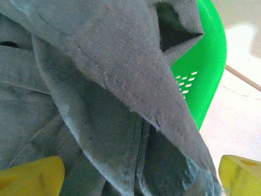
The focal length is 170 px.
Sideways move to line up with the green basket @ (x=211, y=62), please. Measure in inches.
Right by 2.6 in.
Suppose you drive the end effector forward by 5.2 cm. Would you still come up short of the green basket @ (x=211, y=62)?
Yes.
